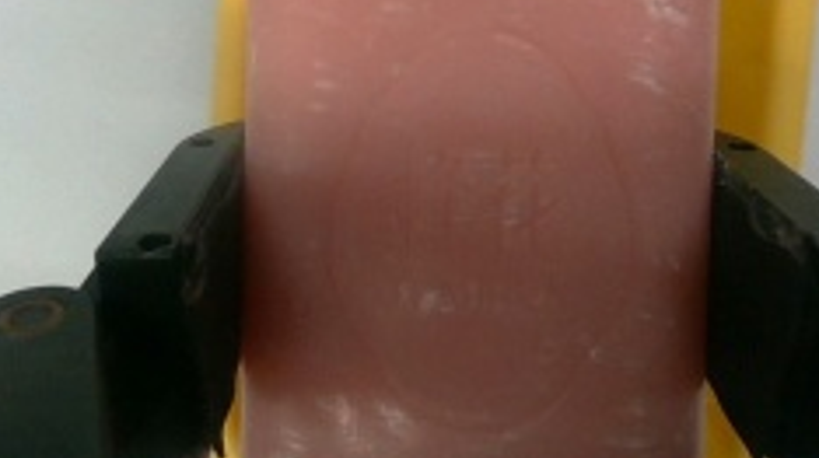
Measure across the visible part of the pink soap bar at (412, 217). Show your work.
Actual size ≈ 4.6 cm
Edges: (245, 212), (707, 227)
Apparent size = √((707 − 245)² + (227 − 212)²) = 462 px
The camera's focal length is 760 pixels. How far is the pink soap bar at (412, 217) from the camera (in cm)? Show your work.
Distance = focal length × actual size / apparent size = 760 × 4.6 / 462 = 7.6 cm
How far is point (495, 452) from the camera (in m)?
0.075
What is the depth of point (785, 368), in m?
0.065
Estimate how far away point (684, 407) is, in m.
0.076
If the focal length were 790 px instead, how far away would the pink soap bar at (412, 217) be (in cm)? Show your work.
Distance = focal length × actual size / apparent size = 790 × 4.6 / 462 = 7.9 cm
